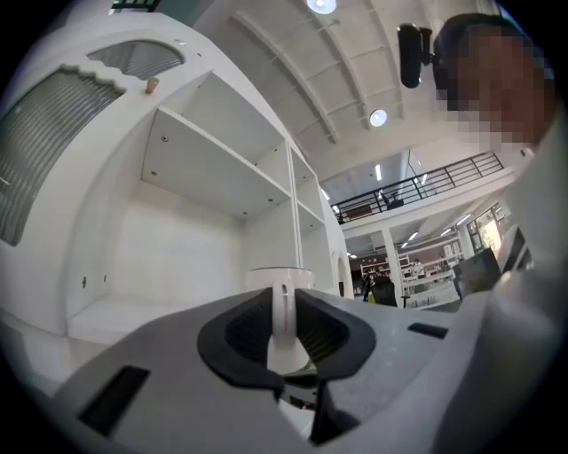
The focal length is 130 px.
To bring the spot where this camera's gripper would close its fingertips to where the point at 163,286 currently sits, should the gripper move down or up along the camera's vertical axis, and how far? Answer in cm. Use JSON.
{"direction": "down", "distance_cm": 10.8}

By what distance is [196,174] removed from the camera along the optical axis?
0.946 feet

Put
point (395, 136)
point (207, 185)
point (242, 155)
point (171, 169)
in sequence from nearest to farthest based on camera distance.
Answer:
point (171, 169)
point (207, 185)
point (242, 155)
point (395, 136)

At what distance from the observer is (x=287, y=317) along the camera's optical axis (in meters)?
0.094

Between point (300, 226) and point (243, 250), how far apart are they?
0.291 meters

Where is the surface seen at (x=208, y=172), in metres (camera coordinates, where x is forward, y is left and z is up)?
(0.289, 0.182, 0.127)

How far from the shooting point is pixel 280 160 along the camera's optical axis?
51.4 centimetres

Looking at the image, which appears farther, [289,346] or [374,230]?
[374,230]

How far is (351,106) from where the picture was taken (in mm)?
3309

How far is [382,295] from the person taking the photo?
2115mm

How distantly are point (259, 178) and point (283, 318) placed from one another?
12.20 inches

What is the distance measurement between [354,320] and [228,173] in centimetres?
34.7

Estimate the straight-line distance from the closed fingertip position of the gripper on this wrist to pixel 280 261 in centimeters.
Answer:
27.0

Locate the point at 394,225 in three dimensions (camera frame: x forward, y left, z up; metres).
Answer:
(3.261, -3.263, -0.030)

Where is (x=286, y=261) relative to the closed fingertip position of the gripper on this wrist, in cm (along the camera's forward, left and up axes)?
(25.2, -0.1, -4.8)

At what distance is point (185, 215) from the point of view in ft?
1.186

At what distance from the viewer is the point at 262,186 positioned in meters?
0.360

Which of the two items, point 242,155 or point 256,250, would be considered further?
point 242,155

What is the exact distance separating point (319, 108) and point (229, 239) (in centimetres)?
511.7

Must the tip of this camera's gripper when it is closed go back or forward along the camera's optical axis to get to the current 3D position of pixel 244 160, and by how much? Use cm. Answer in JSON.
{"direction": "forward", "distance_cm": 16.9}

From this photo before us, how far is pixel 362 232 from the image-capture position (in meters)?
3.778

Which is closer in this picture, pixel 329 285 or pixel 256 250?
pixel 256 250

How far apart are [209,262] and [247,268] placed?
13.1 centimetres

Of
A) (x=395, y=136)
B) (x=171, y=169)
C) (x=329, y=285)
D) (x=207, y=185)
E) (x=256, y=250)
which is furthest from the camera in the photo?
(x=395, y=136)

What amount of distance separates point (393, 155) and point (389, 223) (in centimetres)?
248.0

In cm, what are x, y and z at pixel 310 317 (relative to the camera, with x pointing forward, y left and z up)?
(8.0, -1.9, -6.4)

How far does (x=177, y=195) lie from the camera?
0.348m
